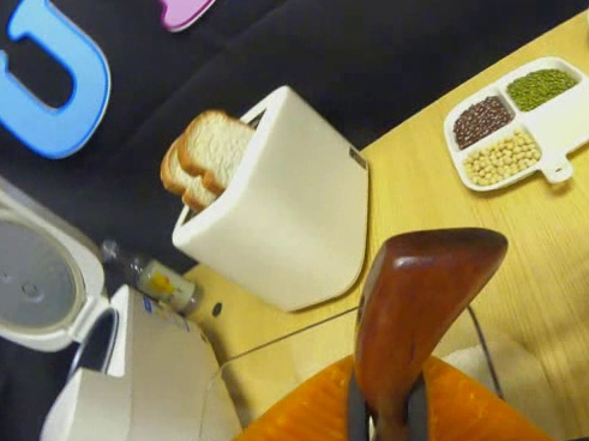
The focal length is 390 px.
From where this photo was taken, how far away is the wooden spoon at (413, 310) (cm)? 9.0 cm.
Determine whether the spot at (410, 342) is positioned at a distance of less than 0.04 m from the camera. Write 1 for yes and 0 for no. 0
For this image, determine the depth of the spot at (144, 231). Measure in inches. 31.5 in.
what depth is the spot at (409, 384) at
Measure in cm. 10.3 cm.
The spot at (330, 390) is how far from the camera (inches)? 4.5 in.
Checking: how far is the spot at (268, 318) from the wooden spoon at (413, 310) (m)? 0.384 m.
